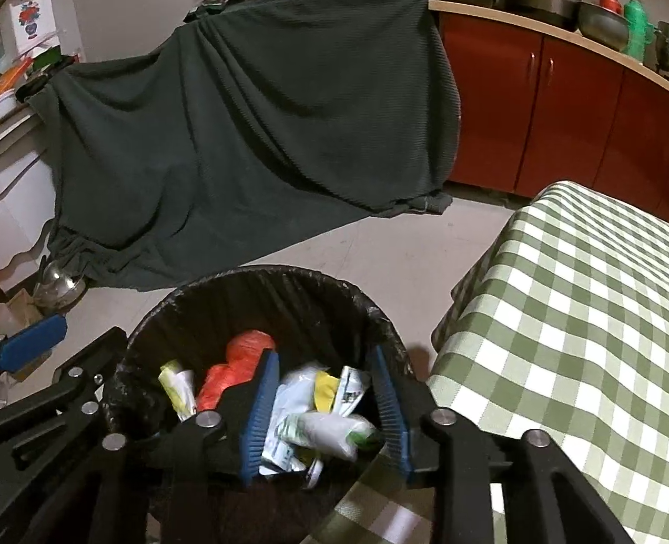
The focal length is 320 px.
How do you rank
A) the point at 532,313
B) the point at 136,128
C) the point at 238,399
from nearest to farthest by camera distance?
the point at 238,399 < the point at 532,313 < the point at 136,128

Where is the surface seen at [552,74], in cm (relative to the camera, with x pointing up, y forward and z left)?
(66.4, 74.4, -73.7)

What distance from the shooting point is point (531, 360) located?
132mm

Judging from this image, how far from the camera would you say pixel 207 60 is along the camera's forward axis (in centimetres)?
103.5

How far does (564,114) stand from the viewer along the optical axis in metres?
0.821

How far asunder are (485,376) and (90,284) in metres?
1.365

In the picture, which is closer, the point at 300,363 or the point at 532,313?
the point at 532,313

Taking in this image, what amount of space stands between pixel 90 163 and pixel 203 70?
0.589 m

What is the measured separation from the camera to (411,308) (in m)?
0.885

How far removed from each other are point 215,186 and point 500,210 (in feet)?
3.846

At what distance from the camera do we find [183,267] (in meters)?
1.051

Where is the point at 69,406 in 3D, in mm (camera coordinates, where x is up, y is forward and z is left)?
(-51, 84, 101)

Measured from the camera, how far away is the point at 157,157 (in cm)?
111.0

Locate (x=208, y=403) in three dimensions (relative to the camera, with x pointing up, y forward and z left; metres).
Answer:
(-0.110, 0.239, 0.105)

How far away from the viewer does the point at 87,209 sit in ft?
3.231

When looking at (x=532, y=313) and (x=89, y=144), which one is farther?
(x=89, y=144)

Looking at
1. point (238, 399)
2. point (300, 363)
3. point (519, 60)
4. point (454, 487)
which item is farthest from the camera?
point (519, 60)

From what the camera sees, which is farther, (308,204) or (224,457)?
(308,204)

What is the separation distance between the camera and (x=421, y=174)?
3.789ft

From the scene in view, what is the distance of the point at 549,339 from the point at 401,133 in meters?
1.082

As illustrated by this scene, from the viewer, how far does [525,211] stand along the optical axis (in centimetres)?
21.5

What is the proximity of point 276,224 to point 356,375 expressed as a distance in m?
0.987

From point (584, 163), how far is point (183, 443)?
1.375m
